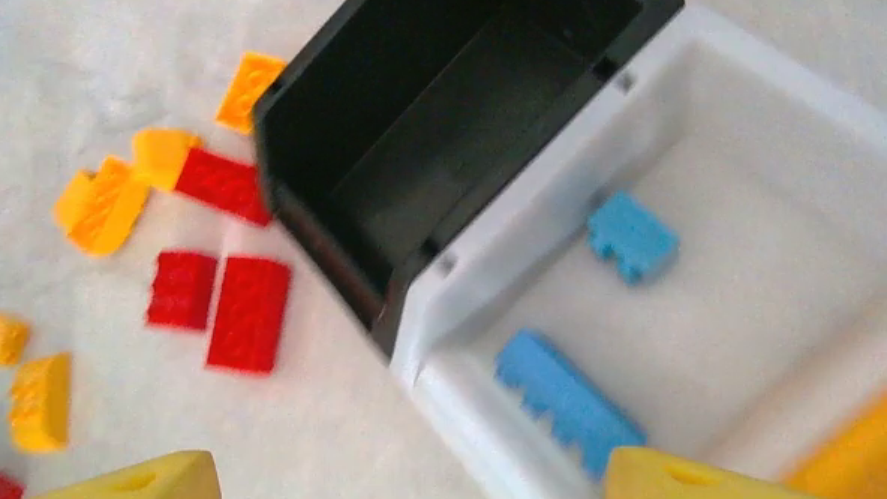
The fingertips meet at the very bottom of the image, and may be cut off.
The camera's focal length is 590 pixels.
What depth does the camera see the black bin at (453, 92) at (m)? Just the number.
0.321
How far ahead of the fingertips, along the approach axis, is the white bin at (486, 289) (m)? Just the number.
0.142
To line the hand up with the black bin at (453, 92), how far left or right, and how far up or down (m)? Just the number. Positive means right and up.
(0.026, 0.012)
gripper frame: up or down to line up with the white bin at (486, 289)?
down
